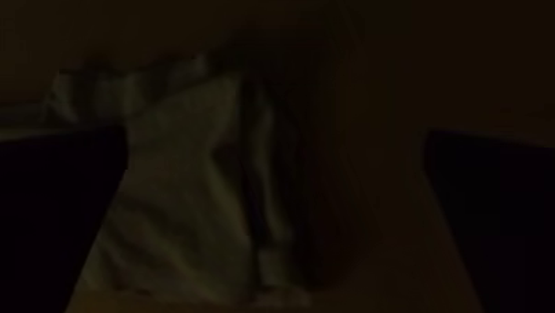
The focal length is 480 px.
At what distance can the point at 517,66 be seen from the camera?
0.338 meters

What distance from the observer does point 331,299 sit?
360 mm

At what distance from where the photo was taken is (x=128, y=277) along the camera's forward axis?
381mm

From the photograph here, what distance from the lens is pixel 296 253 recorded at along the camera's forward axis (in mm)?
345

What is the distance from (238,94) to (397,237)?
0.162m

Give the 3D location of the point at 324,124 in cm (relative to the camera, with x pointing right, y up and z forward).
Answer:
(3.6, 2.4, 36.6)

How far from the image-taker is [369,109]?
360mm

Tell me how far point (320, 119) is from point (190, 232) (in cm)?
13.3

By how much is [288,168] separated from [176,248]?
0.108 m

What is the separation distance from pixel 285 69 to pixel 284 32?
1.23 inches

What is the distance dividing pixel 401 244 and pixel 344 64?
0.149 meters

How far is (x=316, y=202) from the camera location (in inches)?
14.37

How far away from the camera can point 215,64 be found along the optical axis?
380 millimetres

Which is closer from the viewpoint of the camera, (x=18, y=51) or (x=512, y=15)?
(x=512, y=15)

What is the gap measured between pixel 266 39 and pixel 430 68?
134 millimetres

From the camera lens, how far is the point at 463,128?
34.6cm

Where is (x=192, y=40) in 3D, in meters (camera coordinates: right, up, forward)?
(-0.073, 0.097, 0.389)

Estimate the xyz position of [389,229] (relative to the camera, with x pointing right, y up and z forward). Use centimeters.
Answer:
(8.3, -5.9, 35.5)

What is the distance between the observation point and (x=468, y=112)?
13.60 inches

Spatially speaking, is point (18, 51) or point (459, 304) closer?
point (459, 304)

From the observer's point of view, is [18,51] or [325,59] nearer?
[325,59]
